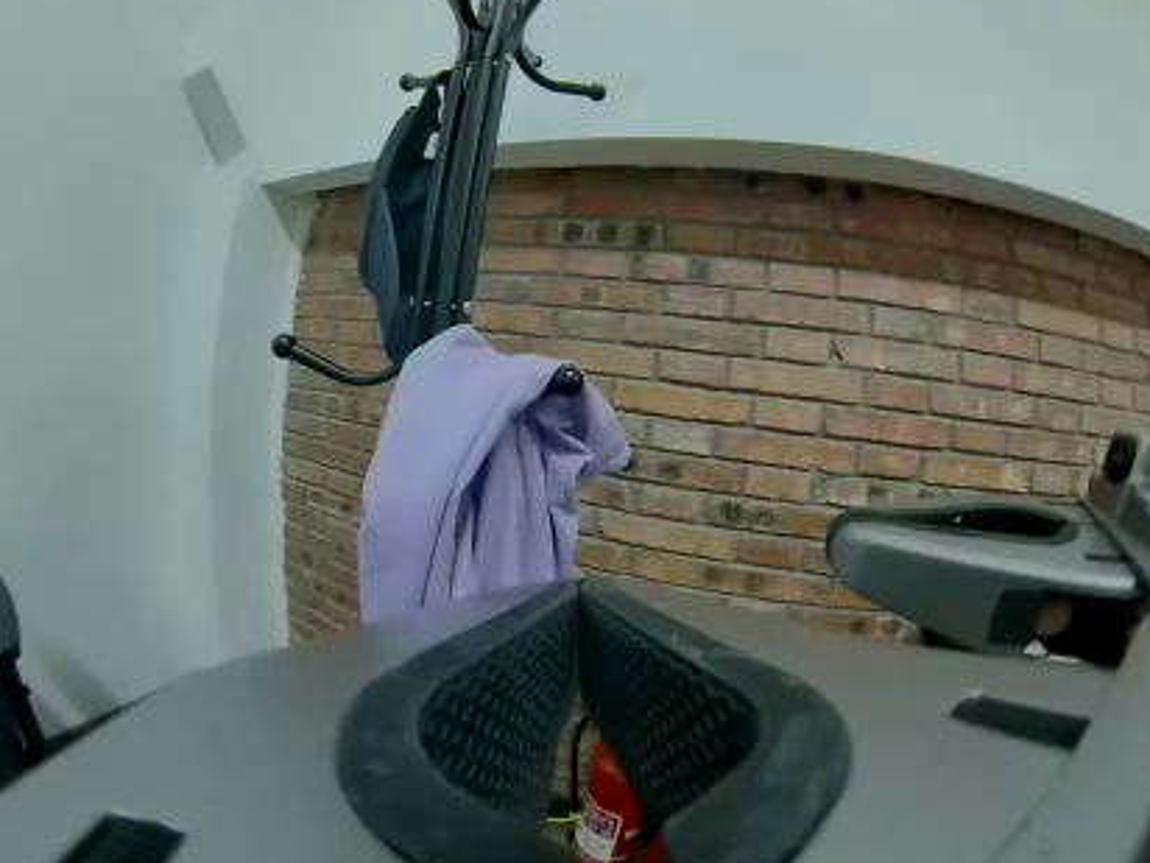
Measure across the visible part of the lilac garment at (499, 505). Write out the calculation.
Actual span ≈ 15.9 cm
Opposite edges: (374, 457), (575, 535)
Apparent span = sqrt((575 - 374)^2 + (535 - 457)^2) = 216 px
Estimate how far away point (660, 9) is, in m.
0.567
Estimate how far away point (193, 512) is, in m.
0.772
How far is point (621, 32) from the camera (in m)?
0.587
